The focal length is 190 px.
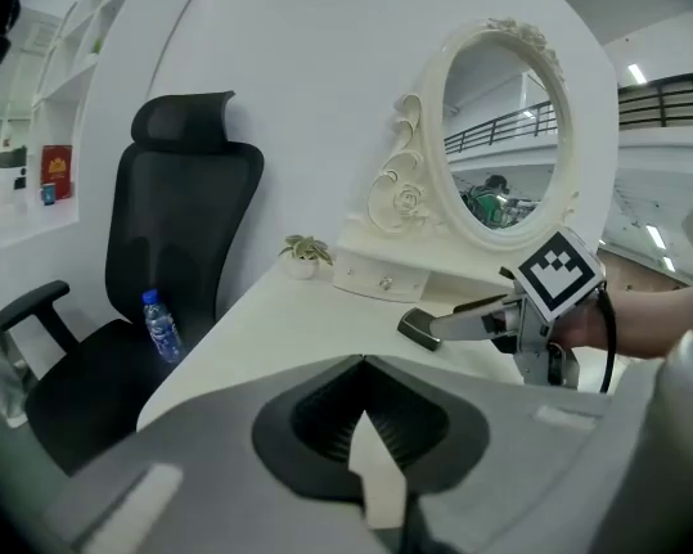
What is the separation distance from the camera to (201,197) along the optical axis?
38.5 cm

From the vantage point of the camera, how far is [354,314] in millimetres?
298

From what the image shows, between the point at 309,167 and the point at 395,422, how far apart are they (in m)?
0.526

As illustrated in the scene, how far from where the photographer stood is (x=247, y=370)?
0.170 m

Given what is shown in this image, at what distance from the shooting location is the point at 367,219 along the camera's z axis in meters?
0.408

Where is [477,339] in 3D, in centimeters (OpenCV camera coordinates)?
(14.3, 7.2, 18.5)

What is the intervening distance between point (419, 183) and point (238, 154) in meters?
0.429

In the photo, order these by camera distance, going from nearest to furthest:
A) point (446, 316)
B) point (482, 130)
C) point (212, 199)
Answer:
point (446, 316) → point (212, 199) → point (482, 130)

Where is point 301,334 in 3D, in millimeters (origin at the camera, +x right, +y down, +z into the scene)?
(-55, 71, 234)

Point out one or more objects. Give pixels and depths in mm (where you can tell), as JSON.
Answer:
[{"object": "water bottle", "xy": [162, 325]}, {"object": "office chair", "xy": [179, 224], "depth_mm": 388}]

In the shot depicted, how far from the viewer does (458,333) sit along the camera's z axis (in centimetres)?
20.3

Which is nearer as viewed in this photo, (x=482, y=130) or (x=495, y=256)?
(x=495, y=256)

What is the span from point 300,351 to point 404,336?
0.149m

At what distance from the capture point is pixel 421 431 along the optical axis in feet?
0.213

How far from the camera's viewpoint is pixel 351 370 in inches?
3.72

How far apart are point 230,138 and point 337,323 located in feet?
1.859

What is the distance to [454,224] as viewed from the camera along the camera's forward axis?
0.402 metres

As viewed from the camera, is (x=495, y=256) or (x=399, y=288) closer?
(x=399, y=288)
